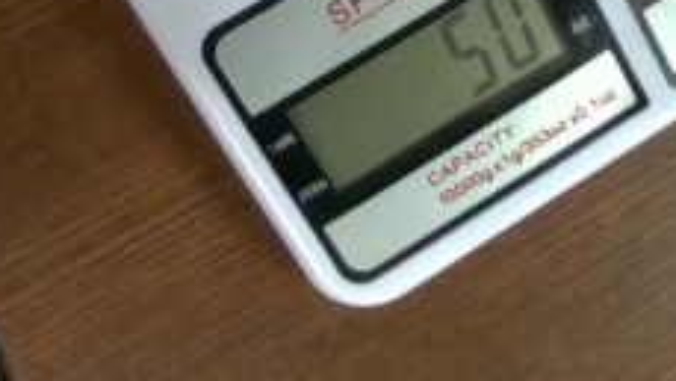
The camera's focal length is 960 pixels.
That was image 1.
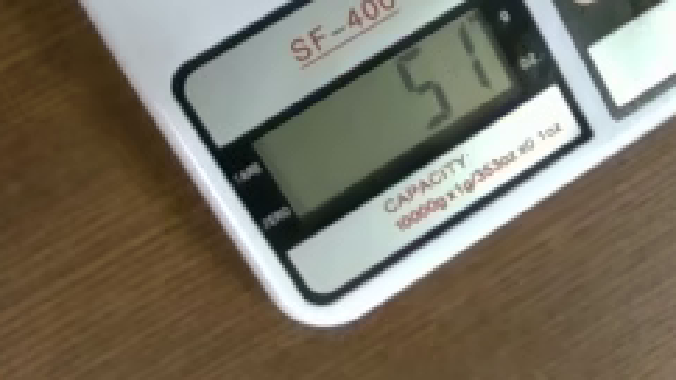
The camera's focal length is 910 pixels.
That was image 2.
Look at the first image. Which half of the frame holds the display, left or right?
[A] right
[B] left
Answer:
A
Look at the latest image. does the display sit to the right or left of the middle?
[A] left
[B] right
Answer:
B
